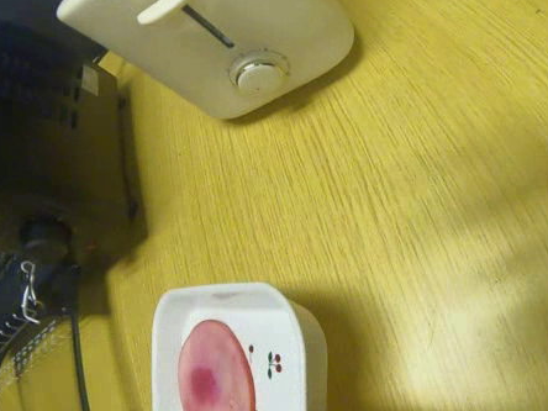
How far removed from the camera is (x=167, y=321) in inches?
8.39

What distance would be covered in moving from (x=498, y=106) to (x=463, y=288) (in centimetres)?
12.1

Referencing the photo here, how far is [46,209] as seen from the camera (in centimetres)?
24.6

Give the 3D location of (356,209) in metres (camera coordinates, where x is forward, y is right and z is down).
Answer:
(0.217, 0.045, 0.002)

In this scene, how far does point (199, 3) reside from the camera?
196 millimetres

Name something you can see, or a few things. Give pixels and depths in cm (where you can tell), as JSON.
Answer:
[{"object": "table", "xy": [532, 227], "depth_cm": 16.1}, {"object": "plate", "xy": [241, 314]}]

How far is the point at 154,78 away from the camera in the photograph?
0.245 metres

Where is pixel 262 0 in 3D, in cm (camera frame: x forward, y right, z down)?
(20.5, -1.1, -14.0)

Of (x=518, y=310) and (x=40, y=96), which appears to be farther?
(x=40, y=96)

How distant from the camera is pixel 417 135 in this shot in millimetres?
215

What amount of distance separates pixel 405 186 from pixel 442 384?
118 millimetres

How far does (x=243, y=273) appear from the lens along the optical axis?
241 mm

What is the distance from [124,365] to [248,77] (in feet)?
0.845

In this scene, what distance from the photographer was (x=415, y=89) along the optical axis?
0.228 metres

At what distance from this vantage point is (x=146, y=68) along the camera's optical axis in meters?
0.235

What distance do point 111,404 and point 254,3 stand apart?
1.145ft

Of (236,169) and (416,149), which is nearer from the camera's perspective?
(416,149)

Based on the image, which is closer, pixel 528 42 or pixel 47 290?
pixel 528 42
